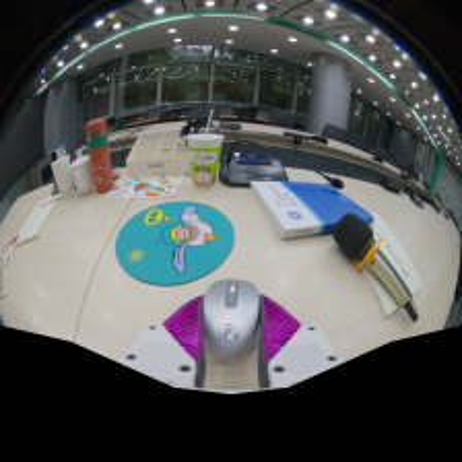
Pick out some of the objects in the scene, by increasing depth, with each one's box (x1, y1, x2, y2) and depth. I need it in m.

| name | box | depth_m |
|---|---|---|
| black foam microphone | [334, 214, 419, 322] | 0.256 |
| teal round mouse pad | [116, 202, 235, 285] | 0.297 |
| blue and white book | [252, 182, 373, 239] | 0.361 |
| green paper cup | [186, 134, 225, 188] | 0.377 |
| red bottle | [87, 118, 113, 194] | 0.384 |
| black foam microphone | [105, 116, 118, 126] | 0.388 |
| sticker sheet | [107, 175, 184, 200] | 0.456 |
| black foam microphone | [316, 171, 344, 190] | 0.459 |
| beige storage box | [126, 130, 190, 177] | 0.512 |

